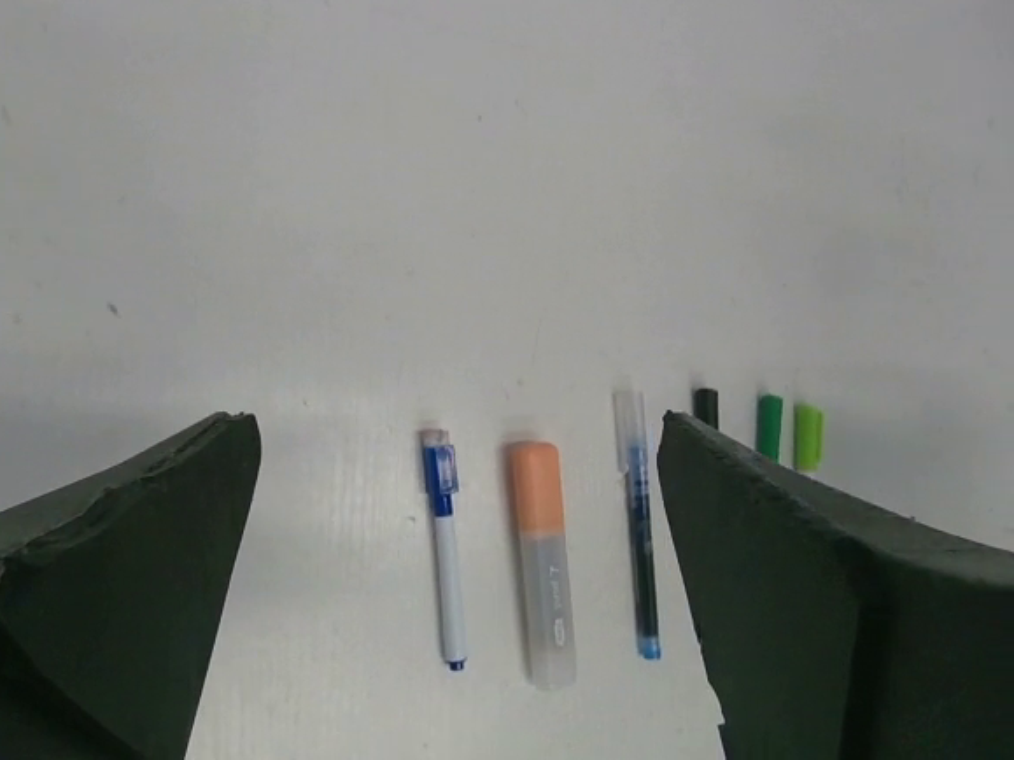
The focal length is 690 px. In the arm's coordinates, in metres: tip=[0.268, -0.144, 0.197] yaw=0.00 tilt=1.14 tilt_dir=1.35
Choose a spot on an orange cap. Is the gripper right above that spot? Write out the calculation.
Orange cap: at (536, 487)
Spot straight below the gripper: (291, 462)
Error right in the picture ~ 0.115 m
Error up in the picture ~ -0.010 m
Picture right, in the arm's axes = (cos(yaw), sin(yaw)) = (cos(0.00), sin(0.00)) = (1.000, 0.000)
Picture up, in the arm's axes = (-sin(yaw), cos(yaw)) = (0.000, 1.000)
Move = error right * picture right + error up * picture up = 0.115 * (1.000, 0.000) + (-0.010) * (0.000, 1.000) = (0.115, -0.010) m
New position = tip + move = (0.268, -0.144) + (0.115, -0.010) = (0.383, -0.154) m
Length of the move = sqrt(0.115**2 + (-0.010)**2) = 0.115 m
Lined up (within 0.02 m)? 0.115 >= 0.02, so no
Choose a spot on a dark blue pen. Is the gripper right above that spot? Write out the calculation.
Dark blue pen: at (641, 524)
Spot straight below the gripper: (291, 462)
Error right in the picture ~ 0.186 m
Error up in the picture ~ -0.028 m
Picture right, in the arm's axes = (cos(yaw), sin(yaw)) = (cos(0.00), sin(0.00)) = (1.000, 0.000)
Picture up, in the arm's axes = (-sin(yaw), cos(yaw)) = (0.000, 1.000)
Move = error right * picture right + error up * picture up = 0.186 * (1.000, 0.000) + (-0.028) * (0.000, 1.000) = (0.186, -0.028) m
New position = tip + move = (0.268, -0.144) + (0.186, -0.028) = (0.454, -0.172) m
Length of the move = sqrt(0.186**2 + (-0.028)**2) = 0.188 m
Lined up (within 0.02 m)? 0.188 >= 0.02, so no
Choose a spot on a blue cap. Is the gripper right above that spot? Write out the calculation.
Blue cap: at (443, 471)
Spot straight below the gripper: (291, 462)
Error right in the picture ~ 0.070 m
Error up in the picture ~ -0.003 m
Picture right, in the arm's axes = (cos(yaw), sin(yaw)) = (cos(0.00), sin(0.00)) = (1.000, 0.000)
Picture up, in the arm's axes = (-sin(yaw), cos(yaw)) = (0.000, 1.000)
Move = error right * picture right + error up * picture up = 0.070 * (1.000, 0.000) + (-0.003) * (0.000, 1.000) = (0.070, -0.003) m
New position = tip + move = (0.268, -0.144) + (0.070, -0.003) = (0.338, -0.147) m
Length of the move = sqrt(0.070**2 + (-0.003)**2) = 0.070 m
Lined up (within 0.02 m)? 0.070 >= 0.02, so no
